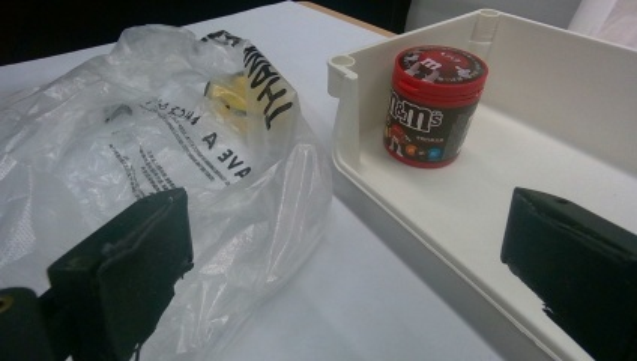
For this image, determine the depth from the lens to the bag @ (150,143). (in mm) 270 mm.
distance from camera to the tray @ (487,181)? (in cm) 25.3 cm.
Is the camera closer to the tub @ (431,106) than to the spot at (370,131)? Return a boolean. True
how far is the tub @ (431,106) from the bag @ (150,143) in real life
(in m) 0.222 m.
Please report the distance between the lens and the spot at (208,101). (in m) 0.314 m.
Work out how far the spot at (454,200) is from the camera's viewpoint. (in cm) 23.8 cm.
